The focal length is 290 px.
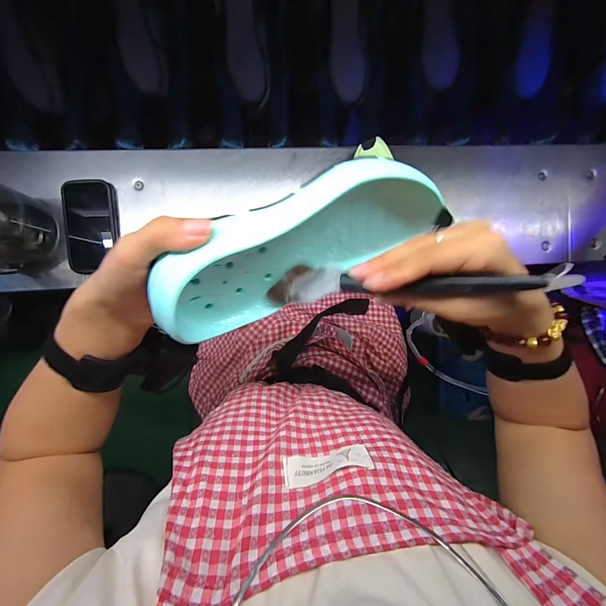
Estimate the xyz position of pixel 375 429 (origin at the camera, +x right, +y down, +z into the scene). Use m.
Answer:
(0.065, 0.113, 0.261)

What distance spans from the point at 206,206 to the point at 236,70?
0.272 metres

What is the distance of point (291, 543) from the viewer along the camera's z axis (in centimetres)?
16.6

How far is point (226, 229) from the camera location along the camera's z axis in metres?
0.170

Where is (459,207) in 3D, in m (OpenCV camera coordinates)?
(0.311, -0.191, 0.579)

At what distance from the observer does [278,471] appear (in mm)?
209

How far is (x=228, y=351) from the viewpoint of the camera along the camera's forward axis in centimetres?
51.1

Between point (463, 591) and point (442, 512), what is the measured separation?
41 mm

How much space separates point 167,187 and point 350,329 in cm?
41.1

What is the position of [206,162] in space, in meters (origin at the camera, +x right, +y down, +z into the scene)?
(-0.172, -0.250, 0.519)

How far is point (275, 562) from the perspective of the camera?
15.7cm

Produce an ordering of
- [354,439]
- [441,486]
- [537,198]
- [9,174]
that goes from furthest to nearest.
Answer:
[537,198]
[9,174]
[354,439]
[441,486]

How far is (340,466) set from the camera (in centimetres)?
21.0

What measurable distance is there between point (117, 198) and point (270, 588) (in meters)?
0.578

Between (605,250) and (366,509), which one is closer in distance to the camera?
(366,509)

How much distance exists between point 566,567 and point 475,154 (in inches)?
24.06

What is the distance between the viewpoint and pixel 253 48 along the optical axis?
0.537 metres

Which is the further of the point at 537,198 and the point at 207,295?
the point at 537,198

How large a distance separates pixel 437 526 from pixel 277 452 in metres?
0.113

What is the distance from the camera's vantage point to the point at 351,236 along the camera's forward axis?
23.6cm

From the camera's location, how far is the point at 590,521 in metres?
0.208

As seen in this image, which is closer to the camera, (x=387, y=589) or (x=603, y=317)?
(x=387, y=589)

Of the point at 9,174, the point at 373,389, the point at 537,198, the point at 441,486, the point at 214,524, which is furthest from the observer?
the point at 537,198
